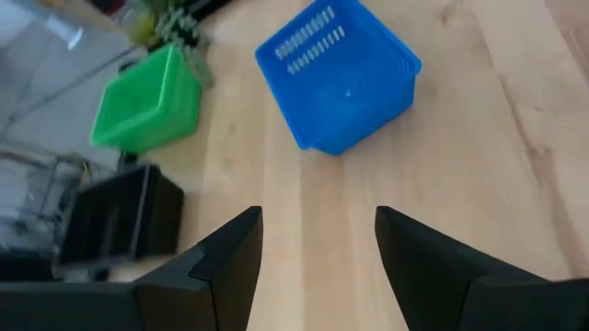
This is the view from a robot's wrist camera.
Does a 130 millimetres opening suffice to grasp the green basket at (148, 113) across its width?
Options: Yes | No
No

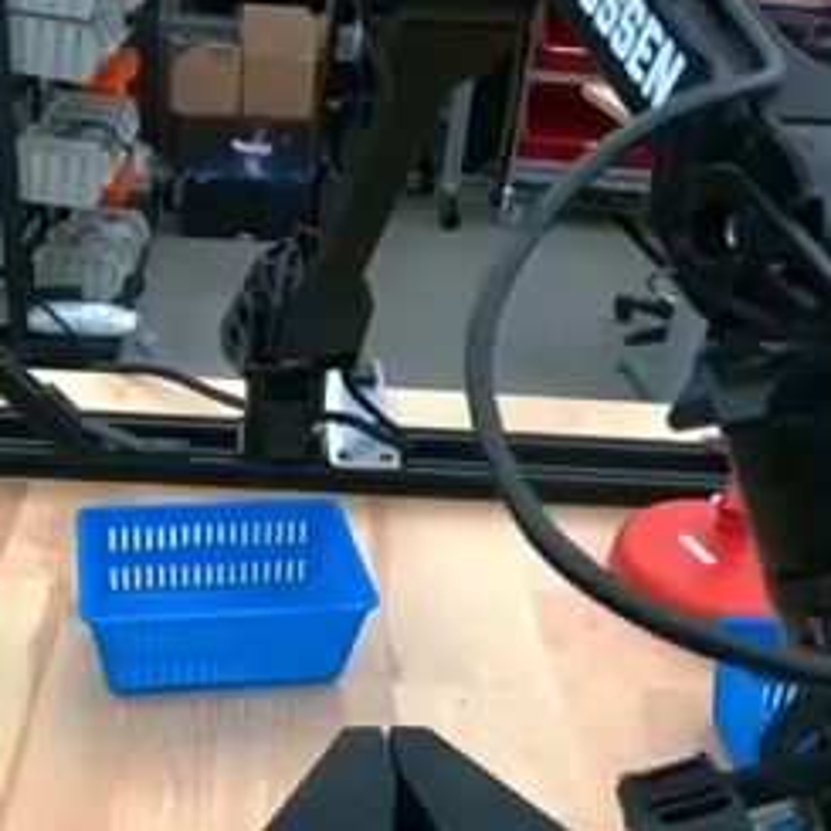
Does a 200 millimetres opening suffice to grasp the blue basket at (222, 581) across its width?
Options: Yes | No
Yes

